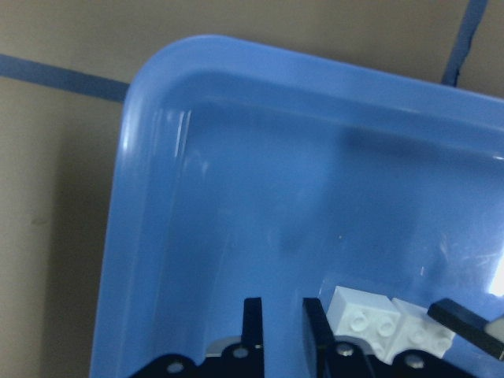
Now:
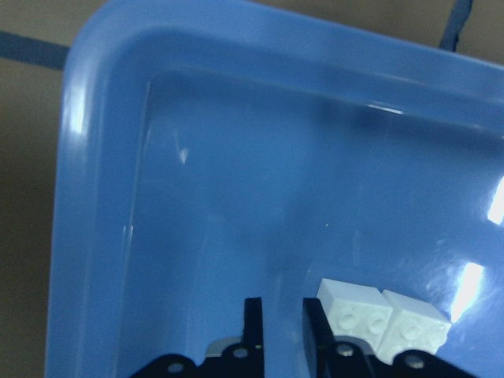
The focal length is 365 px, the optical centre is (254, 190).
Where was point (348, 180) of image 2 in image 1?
[360, 197]
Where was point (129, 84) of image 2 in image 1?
[173, 113]
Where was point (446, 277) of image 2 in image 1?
[453, 288]
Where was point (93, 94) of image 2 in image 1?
[146, 122]
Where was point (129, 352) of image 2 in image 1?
[161, 347]
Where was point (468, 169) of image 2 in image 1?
[471, 189]
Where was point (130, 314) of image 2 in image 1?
[164, 312]
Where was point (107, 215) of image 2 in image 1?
[151, 223]
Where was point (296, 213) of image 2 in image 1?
[313, 226]
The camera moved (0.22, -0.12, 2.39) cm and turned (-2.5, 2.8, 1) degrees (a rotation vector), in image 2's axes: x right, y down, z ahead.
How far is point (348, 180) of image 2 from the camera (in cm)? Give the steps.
Match in image 1: (360, 197)
Lens distortion: small
Corrected for the turn = (360, 197) rotated by (2.5, -2.8, -1) degrees = (341, 179)
Disparity in x = 341 - 348 = -7 px, too small to triangulate
Estimated depth ≈ 17.8 cm
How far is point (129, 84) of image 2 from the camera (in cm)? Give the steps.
Match in image 1: (173, 113)
Lens distortion: small
Corrected for the turn = (173, 113) rotated by (2.5, -2.8, -1) degrees = (152, 97)
Disparity in x = 152 - 129 = 23 px
Pixels from centre = 152 - 254 = -102 px
Depth = (focal length × move right - pixels from centre × move ahead) / disparity = (365 × 0.22 - (-102) × 2.39) / 23 = (80.3 - (-243.78)) / 23 = 324.08 / 23 = 14.1 cm
